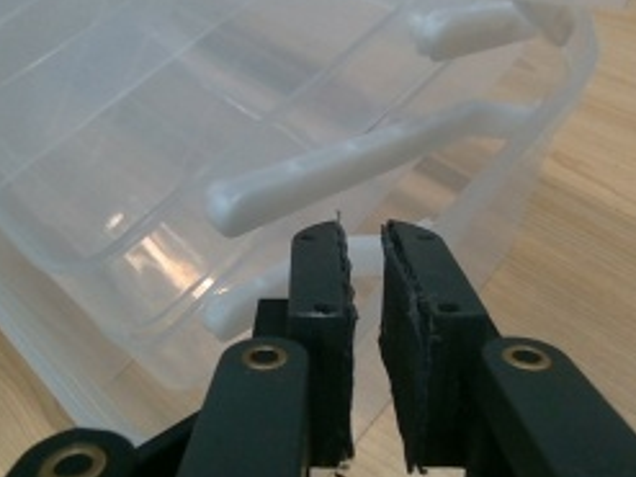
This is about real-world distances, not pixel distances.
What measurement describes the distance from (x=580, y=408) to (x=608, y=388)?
173 mm

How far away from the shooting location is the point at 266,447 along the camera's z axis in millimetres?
56

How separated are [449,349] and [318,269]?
0.024m

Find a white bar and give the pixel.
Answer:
(377,161)

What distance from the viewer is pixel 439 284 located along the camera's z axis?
0.083 metres

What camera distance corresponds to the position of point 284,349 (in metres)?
0.074

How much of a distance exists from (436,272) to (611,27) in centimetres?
31.2

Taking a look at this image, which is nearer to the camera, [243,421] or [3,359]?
[243,421]

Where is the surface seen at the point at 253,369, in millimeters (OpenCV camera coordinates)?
(-8, 16, 69)

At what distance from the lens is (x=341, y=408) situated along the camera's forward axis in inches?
3.10

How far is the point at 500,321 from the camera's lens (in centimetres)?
23.0

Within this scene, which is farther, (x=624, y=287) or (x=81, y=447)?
(x=624, y=287)

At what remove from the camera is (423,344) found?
0.078 metres

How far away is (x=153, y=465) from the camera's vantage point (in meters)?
0.064

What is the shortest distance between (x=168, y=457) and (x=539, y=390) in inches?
1.72

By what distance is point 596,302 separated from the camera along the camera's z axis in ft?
0.755

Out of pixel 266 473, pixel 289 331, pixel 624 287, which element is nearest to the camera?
pixel 266 473

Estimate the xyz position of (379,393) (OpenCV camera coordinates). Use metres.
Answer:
(0.023, 0.058, 0.211)
